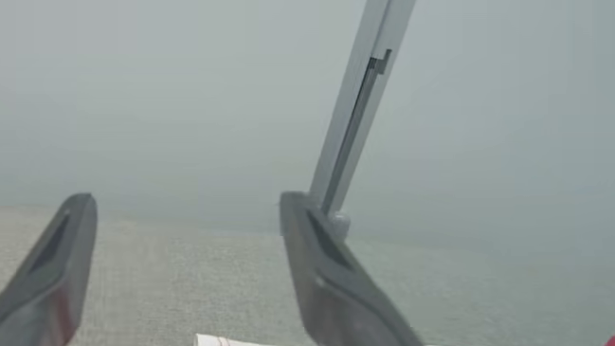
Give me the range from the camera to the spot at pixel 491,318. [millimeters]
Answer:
Approximately 385 mm.
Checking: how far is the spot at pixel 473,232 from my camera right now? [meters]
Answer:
Approximately 0.880 m.
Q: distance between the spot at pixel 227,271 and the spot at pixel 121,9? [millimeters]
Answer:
Approximately 384 mm.
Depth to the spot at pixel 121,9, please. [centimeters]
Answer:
Approximately 54.9 cm.
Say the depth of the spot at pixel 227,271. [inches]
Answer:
Approximately 13.7 in.
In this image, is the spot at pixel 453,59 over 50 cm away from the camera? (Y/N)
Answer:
Y.
